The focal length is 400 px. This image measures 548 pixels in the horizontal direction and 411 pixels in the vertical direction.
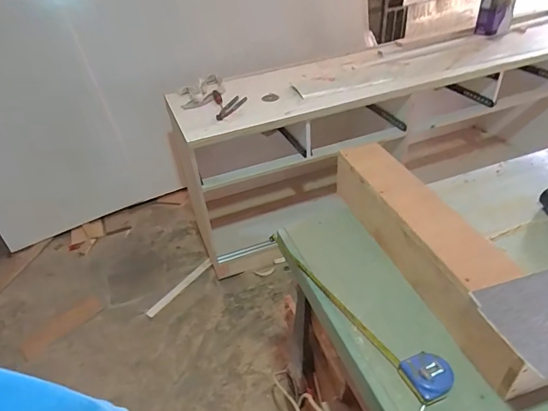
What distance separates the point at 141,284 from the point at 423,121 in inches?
66.28

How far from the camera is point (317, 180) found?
8.026 feet

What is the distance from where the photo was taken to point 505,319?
0.564m

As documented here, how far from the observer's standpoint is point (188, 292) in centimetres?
200.0

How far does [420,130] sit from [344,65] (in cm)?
51.5

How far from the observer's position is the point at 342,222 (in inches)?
36.98

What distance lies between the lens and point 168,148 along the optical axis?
1.556 meters

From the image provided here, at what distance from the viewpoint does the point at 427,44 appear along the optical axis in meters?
2.386

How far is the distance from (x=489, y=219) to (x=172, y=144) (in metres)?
1.097

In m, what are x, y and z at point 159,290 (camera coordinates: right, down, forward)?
(-0.574, 0.427, 1.961)

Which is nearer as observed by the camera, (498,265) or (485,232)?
(498,265)

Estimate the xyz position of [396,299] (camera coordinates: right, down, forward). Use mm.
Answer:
(231, 179, 757)

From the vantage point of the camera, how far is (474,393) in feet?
1.979

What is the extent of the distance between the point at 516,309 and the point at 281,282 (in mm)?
1500

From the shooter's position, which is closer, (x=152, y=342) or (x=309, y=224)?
(x=309, y=224)

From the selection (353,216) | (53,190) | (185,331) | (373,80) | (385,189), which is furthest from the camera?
(373,80)

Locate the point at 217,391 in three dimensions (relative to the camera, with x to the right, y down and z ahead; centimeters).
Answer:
(-21.9, 71.4, 150.4)

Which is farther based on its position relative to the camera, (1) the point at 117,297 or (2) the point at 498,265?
(1) the point at 117,297

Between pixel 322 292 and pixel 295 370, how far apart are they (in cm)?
52.6

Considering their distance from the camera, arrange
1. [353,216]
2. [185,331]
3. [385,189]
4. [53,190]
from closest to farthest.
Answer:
[385,189] → [353,216] → [53,190] → [185,331]

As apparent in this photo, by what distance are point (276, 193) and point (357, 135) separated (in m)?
0.684

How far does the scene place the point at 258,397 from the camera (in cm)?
147.8

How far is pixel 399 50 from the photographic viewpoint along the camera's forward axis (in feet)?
7.772
